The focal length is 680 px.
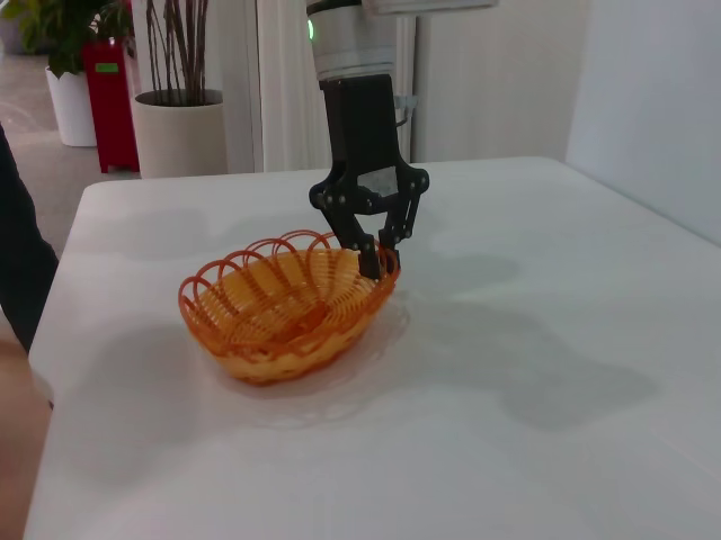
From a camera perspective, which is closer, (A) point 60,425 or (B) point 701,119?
(A) point 60,425

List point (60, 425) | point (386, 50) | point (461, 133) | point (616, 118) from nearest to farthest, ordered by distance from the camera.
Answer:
point (60, 425) < point (386, 50) < point (616, 118) < point (461, 133)

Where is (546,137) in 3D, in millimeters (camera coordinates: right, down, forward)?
(318, -237, 1216)

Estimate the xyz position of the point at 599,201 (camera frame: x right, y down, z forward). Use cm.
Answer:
(26.0, -7.8, 76.8)

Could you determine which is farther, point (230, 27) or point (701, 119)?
point (230, 27)

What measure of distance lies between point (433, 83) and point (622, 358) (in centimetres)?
148.9

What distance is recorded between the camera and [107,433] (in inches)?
15.23

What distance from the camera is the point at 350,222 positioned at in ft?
1.554

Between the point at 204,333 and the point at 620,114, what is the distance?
58.0cm

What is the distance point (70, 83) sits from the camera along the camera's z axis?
11.472ft

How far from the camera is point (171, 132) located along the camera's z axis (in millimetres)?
2274

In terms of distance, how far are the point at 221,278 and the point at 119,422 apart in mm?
145

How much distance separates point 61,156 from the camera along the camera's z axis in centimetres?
352.6

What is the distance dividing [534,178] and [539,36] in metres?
0.489

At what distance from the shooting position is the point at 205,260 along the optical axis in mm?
604

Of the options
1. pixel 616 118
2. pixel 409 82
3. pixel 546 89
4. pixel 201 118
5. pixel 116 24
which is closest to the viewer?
pixel 616 118

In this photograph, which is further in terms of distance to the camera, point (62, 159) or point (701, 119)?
point (62, 159)

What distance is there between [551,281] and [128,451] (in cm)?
35.9

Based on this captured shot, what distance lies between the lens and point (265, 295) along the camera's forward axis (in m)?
0.520

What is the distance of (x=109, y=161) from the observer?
331.6 cm

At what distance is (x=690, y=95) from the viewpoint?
684 mm

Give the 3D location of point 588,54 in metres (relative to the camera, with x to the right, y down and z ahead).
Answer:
(0.272, -0.267, 0.847)

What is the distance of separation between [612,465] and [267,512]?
184 mm
